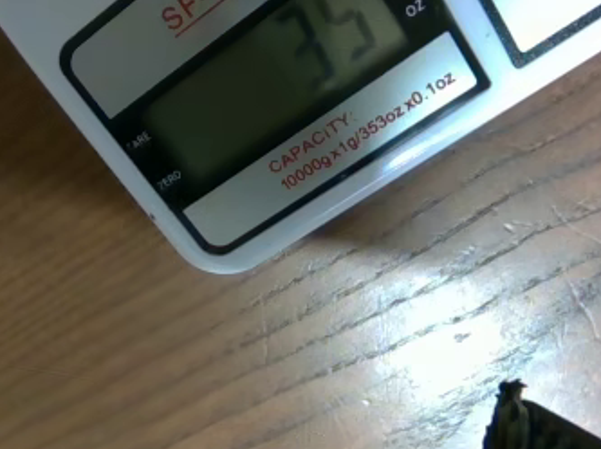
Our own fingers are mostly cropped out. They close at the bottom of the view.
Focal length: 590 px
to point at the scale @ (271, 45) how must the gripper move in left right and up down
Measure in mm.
12 millimetres right, 54 millimetres up

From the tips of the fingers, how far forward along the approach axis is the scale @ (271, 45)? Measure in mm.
around 48 millimetres

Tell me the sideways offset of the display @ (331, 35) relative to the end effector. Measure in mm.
23 millimetres right

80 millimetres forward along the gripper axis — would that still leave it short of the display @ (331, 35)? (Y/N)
N

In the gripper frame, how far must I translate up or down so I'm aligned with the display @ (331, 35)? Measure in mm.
56 millimetres up

